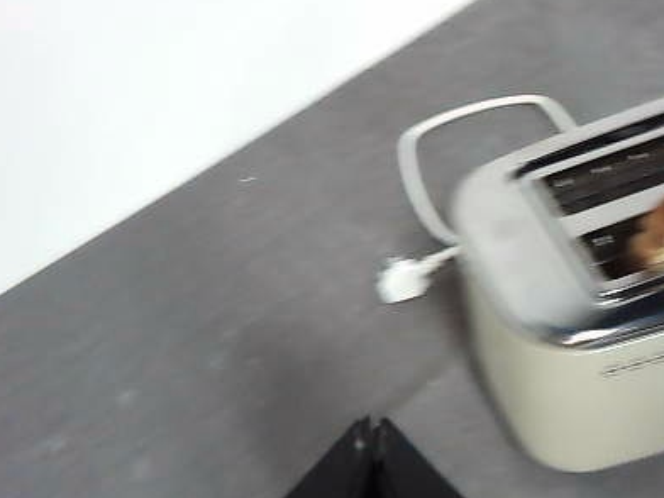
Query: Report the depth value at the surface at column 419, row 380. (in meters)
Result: roughly 0.598 meters
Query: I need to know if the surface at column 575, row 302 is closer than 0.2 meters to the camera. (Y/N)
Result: N
